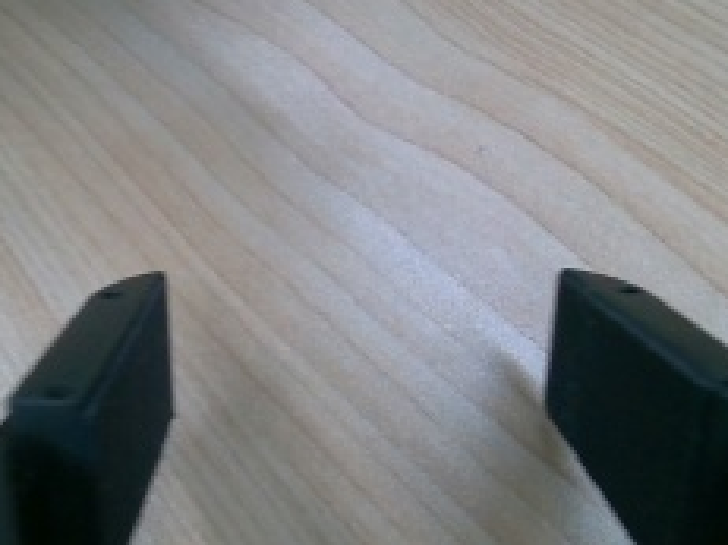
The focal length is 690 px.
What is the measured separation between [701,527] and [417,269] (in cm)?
6.4

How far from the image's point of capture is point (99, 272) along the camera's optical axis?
0.12m

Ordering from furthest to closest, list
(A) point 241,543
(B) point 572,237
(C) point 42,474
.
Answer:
(B) point 572,237 → (A) point 241,543 → (C) point 42,474

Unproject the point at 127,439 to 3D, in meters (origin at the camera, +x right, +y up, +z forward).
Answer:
(-0.026, -0.018, 0.072)

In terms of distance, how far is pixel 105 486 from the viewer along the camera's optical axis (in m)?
0.07

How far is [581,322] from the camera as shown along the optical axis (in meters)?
0.09

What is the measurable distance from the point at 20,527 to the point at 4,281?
0.07m

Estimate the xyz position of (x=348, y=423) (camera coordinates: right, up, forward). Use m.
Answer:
(-0.003, -0.025, 0.113)

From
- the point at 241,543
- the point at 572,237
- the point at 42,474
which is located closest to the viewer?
the point at 42,474

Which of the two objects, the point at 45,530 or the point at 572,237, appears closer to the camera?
the point at 45,530

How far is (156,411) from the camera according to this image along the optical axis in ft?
0.28

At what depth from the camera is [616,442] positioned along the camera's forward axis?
0.269 ft

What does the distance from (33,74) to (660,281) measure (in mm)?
131

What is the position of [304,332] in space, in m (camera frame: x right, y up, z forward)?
(-0.011, -0.010, 0.119)

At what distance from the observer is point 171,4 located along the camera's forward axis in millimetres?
150

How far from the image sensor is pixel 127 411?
72mm

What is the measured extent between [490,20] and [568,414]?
0.09 metres

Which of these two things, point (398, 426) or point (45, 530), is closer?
point (45, 530)

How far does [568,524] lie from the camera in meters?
0.11

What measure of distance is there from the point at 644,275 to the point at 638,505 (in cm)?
5.8

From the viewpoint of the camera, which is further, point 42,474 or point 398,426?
point 398,426

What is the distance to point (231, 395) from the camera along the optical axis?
11.3 cm
